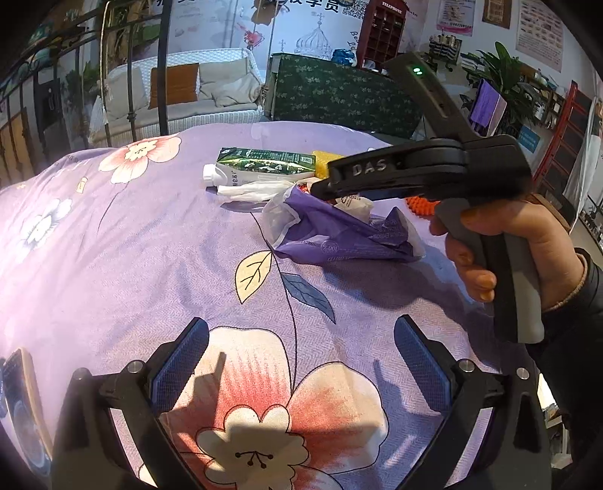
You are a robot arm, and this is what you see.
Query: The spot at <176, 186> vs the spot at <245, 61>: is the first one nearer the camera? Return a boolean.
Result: true
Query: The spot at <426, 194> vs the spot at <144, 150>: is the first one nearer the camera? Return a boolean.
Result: true
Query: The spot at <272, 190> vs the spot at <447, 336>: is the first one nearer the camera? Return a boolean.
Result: false
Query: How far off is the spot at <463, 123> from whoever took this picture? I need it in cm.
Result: The camera is 8.3 cm from the spot at <463, 123>.
